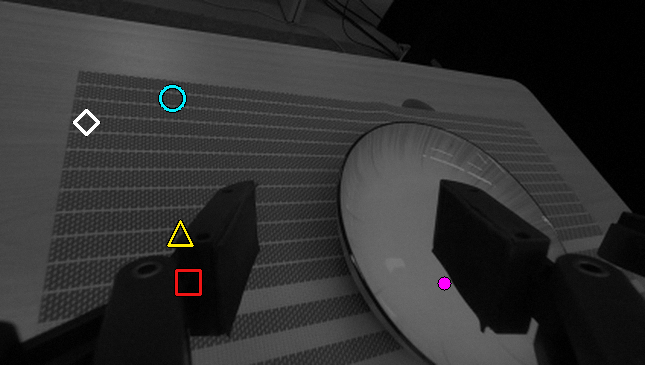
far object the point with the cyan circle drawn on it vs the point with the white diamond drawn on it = point with the cyan circle drawn on it
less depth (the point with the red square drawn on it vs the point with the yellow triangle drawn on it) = point with the red square drawn on it
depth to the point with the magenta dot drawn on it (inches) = 8.6
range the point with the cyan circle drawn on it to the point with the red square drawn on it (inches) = 7.4
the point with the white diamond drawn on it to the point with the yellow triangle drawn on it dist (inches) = 3.5
